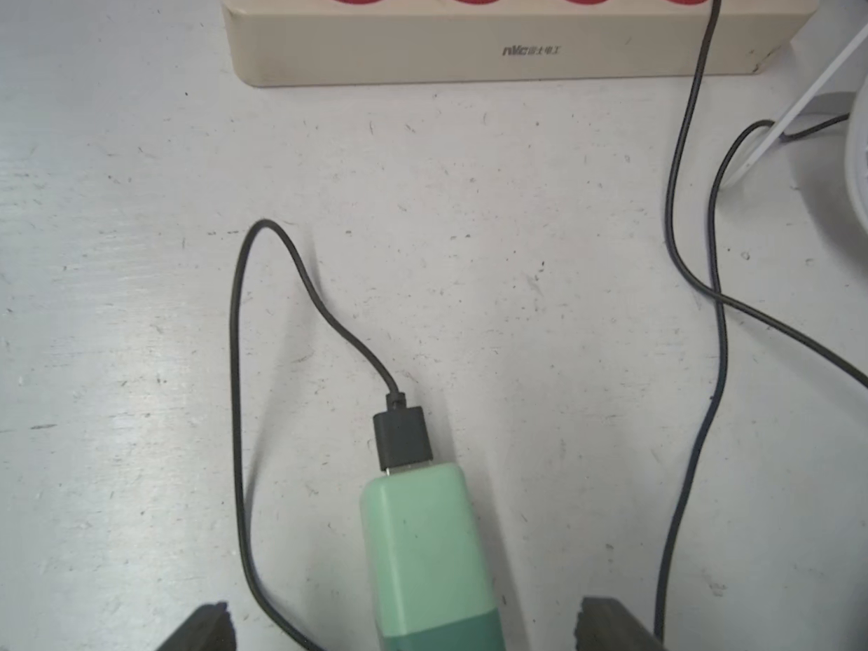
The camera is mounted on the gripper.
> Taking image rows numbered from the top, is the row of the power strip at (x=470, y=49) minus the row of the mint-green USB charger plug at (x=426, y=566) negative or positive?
negative
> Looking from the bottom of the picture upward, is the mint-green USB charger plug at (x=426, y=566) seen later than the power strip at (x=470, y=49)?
no
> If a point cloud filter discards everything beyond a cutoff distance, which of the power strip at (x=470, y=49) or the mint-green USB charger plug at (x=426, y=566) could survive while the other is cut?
the mint-green USB charger plug
